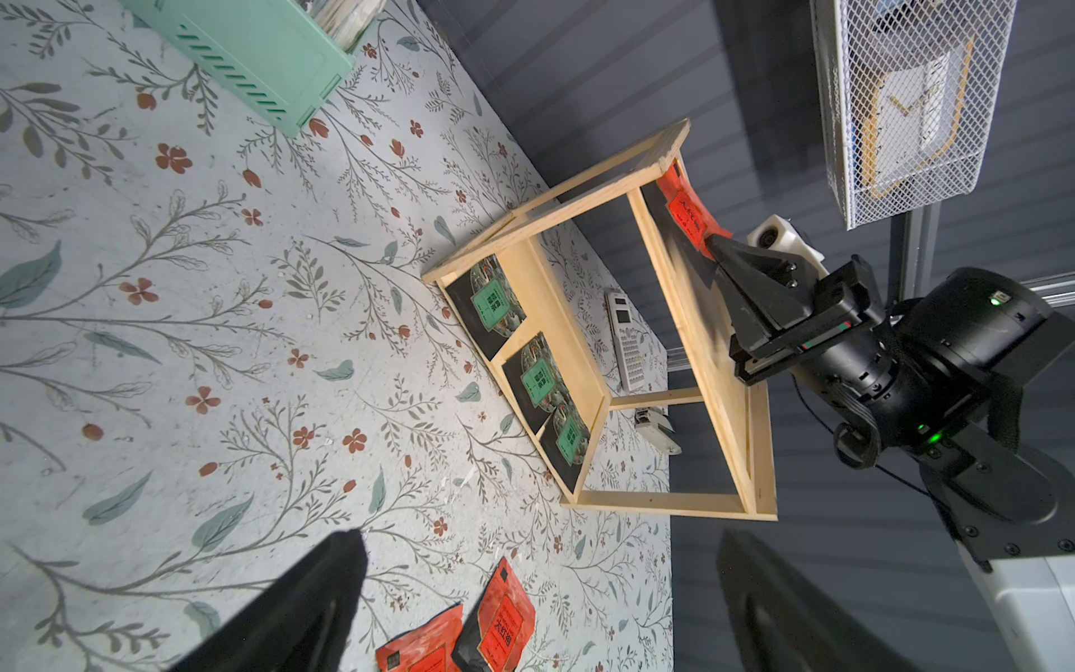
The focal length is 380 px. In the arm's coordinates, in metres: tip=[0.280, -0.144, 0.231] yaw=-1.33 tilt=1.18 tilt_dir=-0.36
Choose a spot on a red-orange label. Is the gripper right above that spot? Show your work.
Red-orange label: at (505, 626)
Going straight down, the gripper lands at: (225, 525)
Error right in the image: about 0.239 m
Error up in the image: about -0.088 m
Image right, in the arm's axes = (cos(yaw), sin(yaw)) = (cos(-1.33), sin(-1.33)) = (0.238, -0.971)
Image up, in the arm's axes = (-sin(yaw), cos(yaw)) = (0.971, 0.238)
Move = error right * image right + error up * image up = 0.239 * (0.238, -0.971) + (-0.088) * (0.971, 0.238) = (-0.029, -0.253) m
Target = tip + move = (0.280, -0.144) + (-0.029, -0.253) = (0.251, -0.397) m
Distance to move = sqrt((-0.029)^2 + (-0.253)^2) = 0.255 m
Lined up (within 0.02 m)? 0.255 >= 0.02, so no
